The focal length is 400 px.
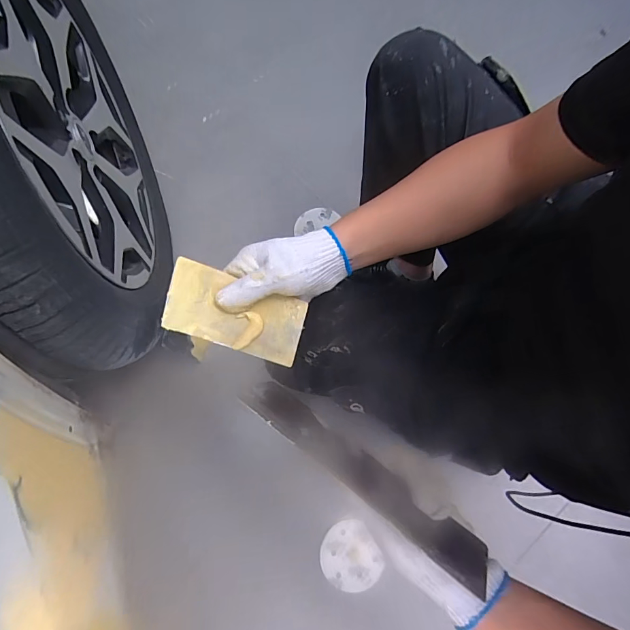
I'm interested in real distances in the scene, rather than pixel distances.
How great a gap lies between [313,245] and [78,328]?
28.5 centimetres

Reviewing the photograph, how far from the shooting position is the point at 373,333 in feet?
1.865

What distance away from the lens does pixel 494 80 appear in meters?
0.499

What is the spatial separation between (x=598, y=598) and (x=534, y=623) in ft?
1.910

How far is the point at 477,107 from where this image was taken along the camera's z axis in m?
0.492

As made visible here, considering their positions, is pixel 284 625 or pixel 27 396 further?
pixel 284 625

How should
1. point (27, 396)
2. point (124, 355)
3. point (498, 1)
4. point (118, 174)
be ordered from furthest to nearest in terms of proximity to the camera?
point (498, 1)
point (118, 174)
point (124, 355)
point (27, 396)

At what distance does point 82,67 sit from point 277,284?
0.627m

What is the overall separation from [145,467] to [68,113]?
1.908 feet

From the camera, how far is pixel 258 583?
0.765 metres

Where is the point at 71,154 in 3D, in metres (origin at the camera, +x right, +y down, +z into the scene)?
(-0.356, -0.235, 0.583)

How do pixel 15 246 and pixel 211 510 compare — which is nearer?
pixel 15 246

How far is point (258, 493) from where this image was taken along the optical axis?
2.638 ft

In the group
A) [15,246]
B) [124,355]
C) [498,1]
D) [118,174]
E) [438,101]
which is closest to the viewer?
[15,246]

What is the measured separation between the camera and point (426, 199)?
416mm

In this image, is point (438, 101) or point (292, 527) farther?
point (292, 527)

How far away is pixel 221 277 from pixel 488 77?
16.37 inches

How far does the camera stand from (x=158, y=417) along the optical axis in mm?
700

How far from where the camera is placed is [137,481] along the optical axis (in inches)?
27.29

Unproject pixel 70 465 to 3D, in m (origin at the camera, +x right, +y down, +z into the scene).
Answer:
(-0.219, 0.135, 0.357)

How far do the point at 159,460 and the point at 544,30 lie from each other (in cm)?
145.1

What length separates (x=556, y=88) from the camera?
113.5 cm

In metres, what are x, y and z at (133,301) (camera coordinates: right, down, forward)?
(-0.284, -0.021, 0.623)
